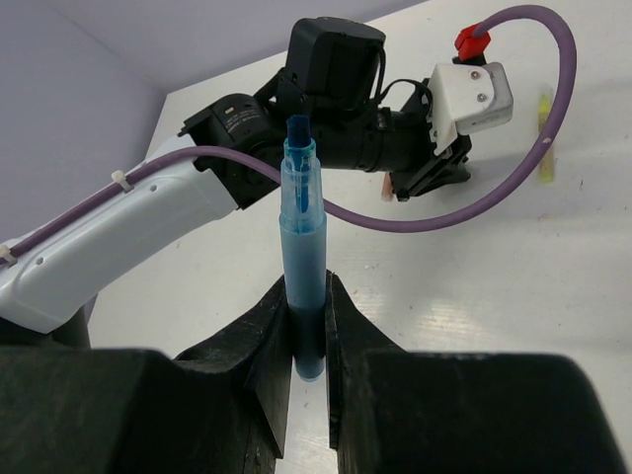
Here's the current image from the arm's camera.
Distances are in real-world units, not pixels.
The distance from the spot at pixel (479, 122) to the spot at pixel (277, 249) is 34.9 cm.
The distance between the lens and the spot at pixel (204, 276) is 63.4 cm.
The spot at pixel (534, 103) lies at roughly 43.5 cm from the camera.
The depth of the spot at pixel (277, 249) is 56.8 cm.
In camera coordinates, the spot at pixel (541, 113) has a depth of 42.7 cm.
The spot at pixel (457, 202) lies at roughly 44.3 cm from the camera.
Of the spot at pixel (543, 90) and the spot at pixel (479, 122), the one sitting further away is the spot at pixel (543, 90).
